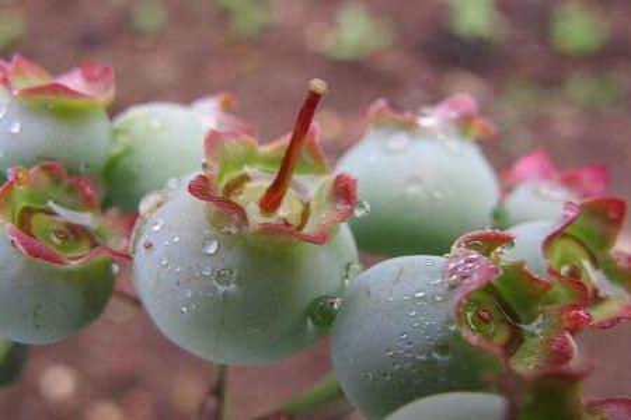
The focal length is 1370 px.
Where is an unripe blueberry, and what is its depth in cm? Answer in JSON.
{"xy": [248, 247], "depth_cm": 6.6}
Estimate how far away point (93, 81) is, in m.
0.08
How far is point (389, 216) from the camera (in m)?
0.08
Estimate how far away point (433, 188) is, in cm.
7.9
